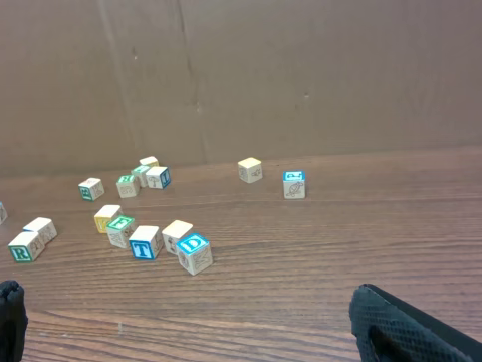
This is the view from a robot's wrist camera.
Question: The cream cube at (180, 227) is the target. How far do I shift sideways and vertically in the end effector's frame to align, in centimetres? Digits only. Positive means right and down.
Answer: [-2, 15]

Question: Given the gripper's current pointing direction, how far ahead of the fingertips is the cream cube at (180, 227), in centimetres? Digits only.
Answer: 27

